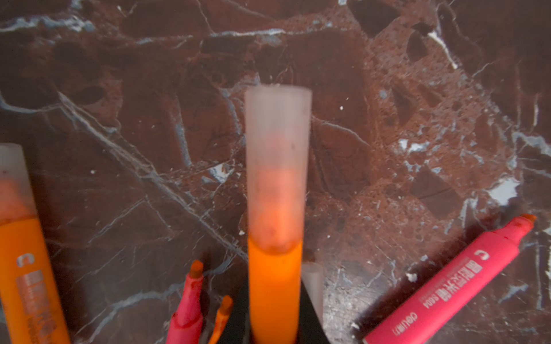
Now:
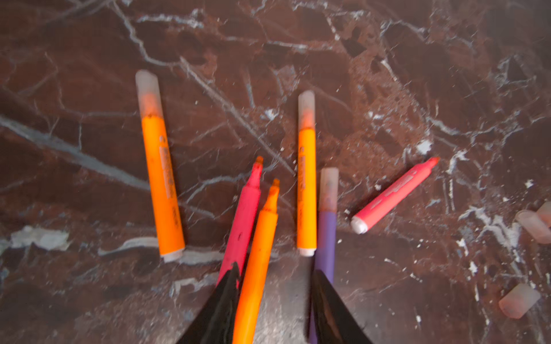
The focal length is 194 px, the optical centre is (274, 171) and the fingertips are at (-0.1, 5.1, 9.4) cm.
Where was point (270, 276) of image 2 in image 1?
out of view
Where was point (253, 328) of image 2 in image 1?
out of view
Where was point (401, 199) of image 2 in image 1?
[456, 311]
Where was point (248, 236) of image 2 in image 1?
out of view
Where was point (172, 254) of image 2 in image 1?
out of view
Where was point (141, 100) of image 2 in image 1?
out of view
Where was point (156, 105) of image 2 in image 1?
[19, 196]
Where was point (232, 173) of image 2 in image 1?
[158, 286]
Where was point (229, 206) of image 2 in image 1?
[158, 339]
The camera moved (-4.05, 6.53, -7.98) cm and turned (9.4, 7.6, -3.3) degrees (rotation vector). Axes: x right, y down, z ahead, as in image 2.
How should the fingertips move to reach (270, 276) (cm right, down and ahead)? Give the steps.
Match in image 1: out of view, so can't triangulate
Depth ≈ 15.4 cm
Right of the camera ≈ -0.4 cm
Down from the camera ≈ 7.8 cm
Offset = (right, down, depth) − fingertips = (-0.4, 7.8, 15.4) − (-0.1, 5.1, 9.4) = (-0.3, 2.7, 6.0) cm
Is that point where the fingertips would close? no
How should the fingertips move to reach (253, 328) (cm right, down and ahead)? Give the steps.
Match in image 1: out of view, so can't triangulate
Depth ≈ 13.3 cm
Right of the camera ≈ -1.5 cm
Down from the camera ≈ 10.1 cm
Offset = (right, down, depth) − fingertips = (-1.5, 10.1, 13.3) − (-0.1, 5.1, 9.4) = (-1.4, 5.0, 3.9) cm
Is that point where the fingertips would close? no
